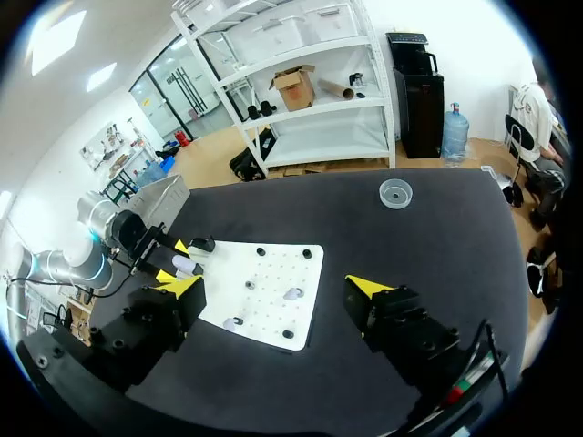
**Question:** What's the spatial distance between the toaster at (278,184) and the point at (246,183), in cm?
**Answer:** Not found

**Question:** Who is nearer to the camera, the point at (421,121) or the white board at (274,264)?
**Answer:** The white board at (274,264)

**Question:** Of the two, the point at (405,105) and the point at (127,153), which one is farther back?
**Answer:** The point at (127,153)

